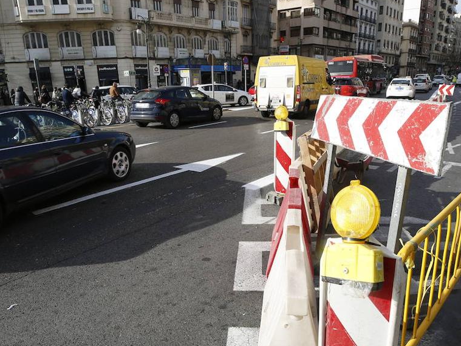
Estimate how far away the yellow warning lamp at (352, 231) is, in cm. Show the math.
Endpoints: (353, 180), (353, 282)
Actual size ≈ 37.9 cm
Size in pixels = 282 − 180 = 102 px
Focal length ≈ 390 px
Depth = focal length × actual size / size in pixels = 390 × 37.9 / 102 = 144.9 cm
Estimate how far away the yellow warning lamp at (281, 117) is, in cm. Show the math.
Endpoints: (282, 105), (282, 131)
Actual size ≈ 34.2 cm
Size in pixels = 131 − 105 = 26 px
Depth = focal length × actual size / size in pixels = 390 × 34.2 / 26 = 513.0 cm
